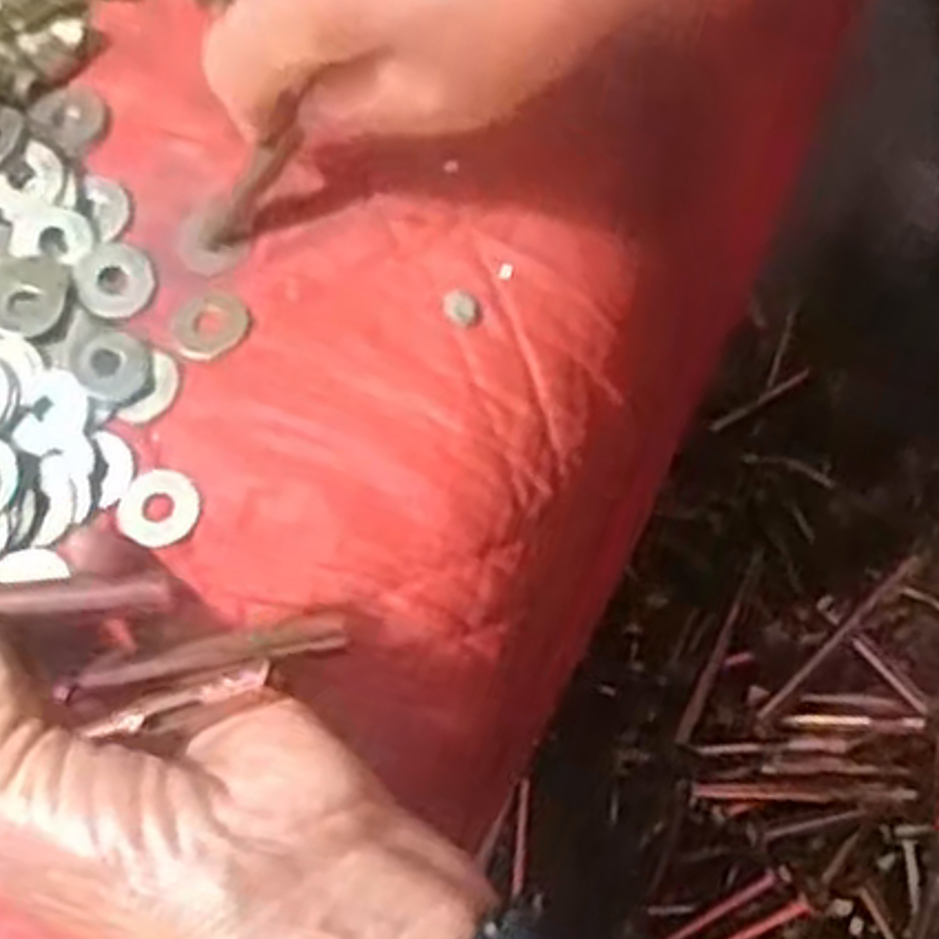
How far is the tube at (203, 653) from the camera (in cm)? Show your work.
Edges: (64, 681), (351, 633)
True size ~ 6.6 cm
Apparent size = sqrt((351 - 64)**2 + (681 - 633)**2) = 291 px
Focal length ~ 1470 px
Distance = focal length * true size / apparent size = 1470 * 6.6 / 291 = 33.3 cm
